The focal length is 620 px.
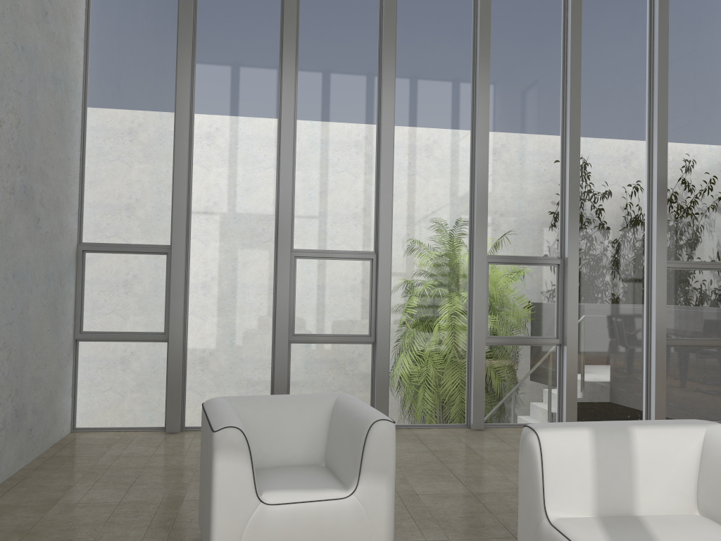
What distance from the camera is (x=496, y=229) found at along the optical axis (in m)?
5.97

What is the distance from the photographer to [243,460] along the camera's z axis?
2.60 metres

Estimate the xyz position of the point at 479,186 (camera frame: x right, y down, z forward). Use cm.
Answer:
(111, -79, 584)

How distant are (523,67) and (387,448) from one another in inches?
177

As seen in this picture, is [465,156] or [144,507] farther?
[465,156]

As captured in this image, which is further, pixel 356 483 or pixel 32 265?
pixel 32 265

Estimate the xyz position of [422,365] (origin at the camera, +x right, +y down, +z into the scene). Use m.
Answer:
(0.58, 0.89, 5.84)

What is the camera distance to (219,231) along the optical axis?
18.4 ft

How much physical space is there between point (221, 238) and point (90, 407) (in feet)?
6.05

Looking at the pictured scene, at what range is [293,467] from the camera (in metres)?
3.11

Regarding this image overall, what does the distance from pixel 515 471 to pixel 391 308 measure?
191 centimetres

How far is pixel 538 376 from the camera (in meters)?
6.00

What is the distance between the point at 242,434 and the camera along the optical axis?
262 centimetres

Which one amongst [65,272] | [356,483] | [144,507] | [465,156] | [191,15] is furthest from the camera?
[465,156]

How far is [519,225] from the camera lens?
6.01 metres

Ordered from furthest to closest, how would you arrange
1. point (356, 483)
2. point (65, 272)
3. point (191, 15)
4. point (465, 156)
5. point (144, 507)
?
point (465, 156) > point (191, 15) > point (65, 272) > point (144, 507) > point (356, 483)

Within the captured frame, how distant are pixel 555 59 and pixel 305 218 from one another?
2.91 metres

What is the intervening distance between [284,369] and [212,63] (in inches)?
111

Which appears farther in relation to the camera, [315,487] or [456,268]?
[456,268]

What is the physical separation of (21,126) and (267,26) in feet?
8.08

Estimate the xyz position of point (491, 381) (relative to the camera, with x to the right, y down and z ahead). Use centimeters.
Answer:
(125, 105, 593)

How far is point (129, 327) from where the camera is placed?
547 cm

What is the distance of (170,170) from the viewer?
219 inches
